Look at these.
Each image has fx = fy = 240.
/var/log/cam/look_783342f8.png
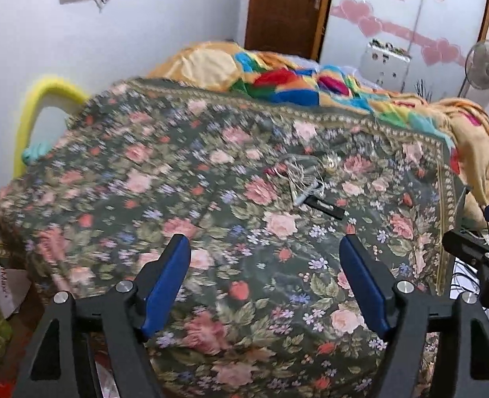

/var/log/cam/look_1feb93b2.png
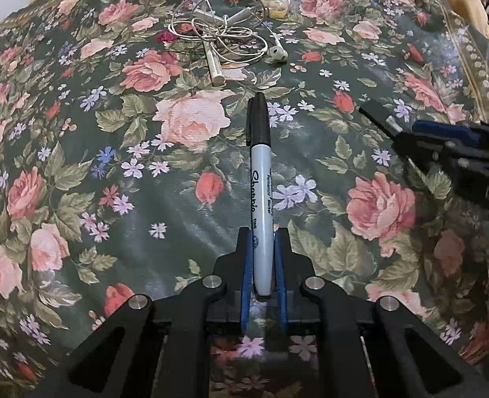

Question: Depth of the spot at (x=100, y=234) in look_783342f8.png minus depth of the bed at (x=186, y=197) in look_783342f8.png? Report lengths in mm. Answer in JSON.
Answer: {"estimate_mm": -78}

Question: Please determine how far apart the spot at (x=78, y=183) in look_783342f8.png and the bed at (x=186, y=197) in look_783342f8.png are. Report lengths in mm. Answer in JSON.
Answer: {"estimate_mm": 207}

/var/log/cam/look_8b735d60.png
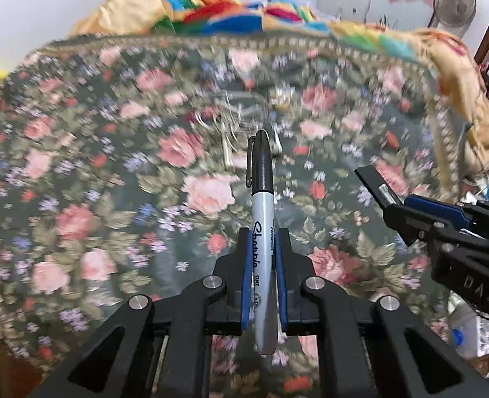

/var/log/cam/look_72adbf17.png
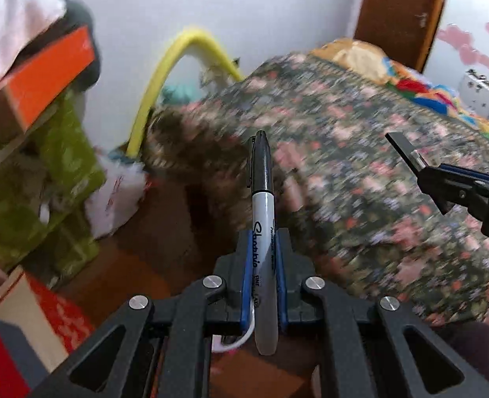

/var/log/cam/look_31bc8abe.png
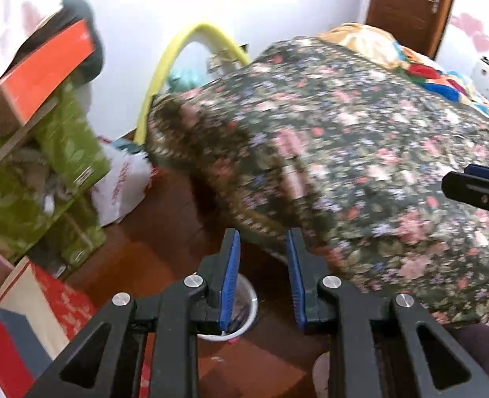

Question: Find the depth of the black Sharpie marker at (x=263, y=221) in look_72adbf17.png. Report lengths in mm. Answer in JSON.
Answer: {"estimate_mm": 124}

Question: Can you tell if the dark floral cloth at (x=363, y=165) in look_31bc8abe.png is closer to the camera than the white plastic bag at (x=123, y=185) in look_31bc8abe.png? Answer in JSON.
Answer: {"estimate": true}

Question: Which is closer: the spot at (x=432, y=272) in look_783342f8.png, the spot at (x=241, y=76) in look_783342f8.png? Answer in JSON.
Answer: {"estimate": "spot at (x=432, y=272) in look_783342f8.png"}

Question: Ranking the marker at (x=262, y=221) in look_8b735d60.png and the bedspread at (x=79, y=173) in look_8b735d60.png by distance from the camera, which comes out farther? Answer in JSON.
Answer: {"estimate": "bedspread"}

